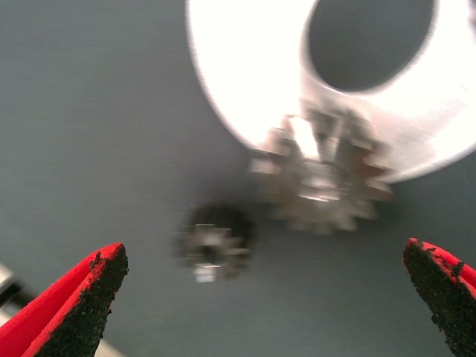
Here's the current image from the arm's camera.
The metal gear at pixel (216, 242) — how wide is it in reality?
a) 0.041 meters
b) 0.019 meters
a

